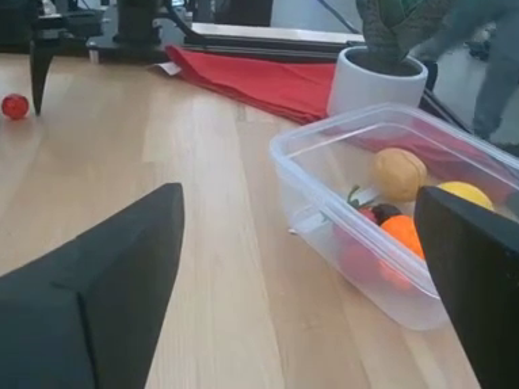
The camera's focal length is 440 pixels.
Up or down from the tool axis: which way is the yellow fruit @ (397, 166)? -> down
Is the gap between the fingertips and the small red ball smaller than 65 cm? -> yes
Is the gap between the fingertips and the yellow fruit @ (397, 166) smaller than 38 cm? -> yes
